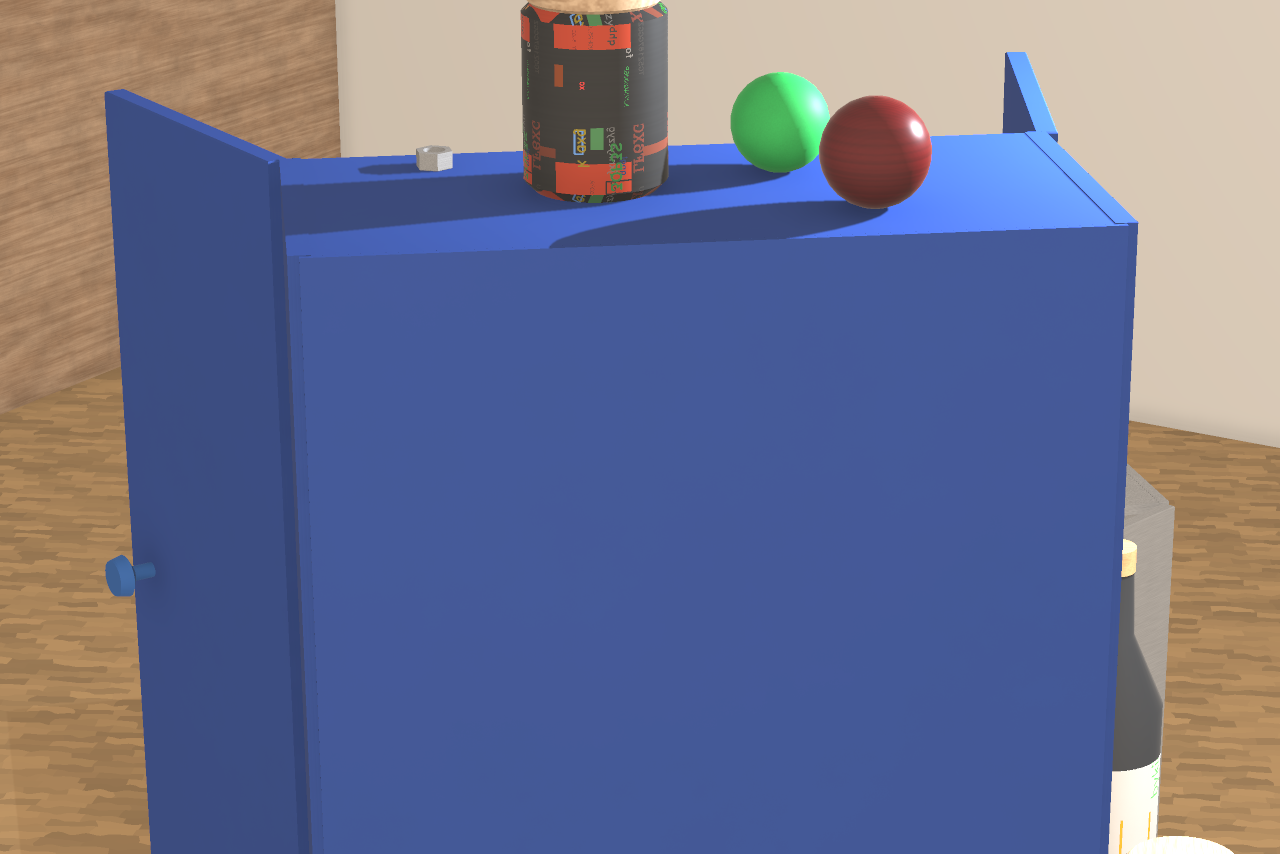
**Question:** Checking: how far is the spot at <1128, 818> from my camera right now?
1. 13 feet
2. 7 feet
3. 23 feet
4. 4 feet
**Answer:** 2.

**Question:** Which has the lower depth value, the spot at <904, 452> or the spot at <109, 806>?
1. the spot at <904, 452>
2. the spot at <109, 806>
**Answer:** 1.

**Question:** Between the ball at <875, 152> and the spot at <1128, 818>, what's the distance?
**Answer:** 2 feet

**Question:** What is the depth value of the nut at <434, 158>?
1. 18 feet
2. 6 feet
3. 10 feet
**Answer:** 2.

**Question:** Need depth of the ball at <875, 152> from the camera.
1. 2 feet
2. 1 foot
3. 6 feet
4. 4 feet
**Answer:** 3.

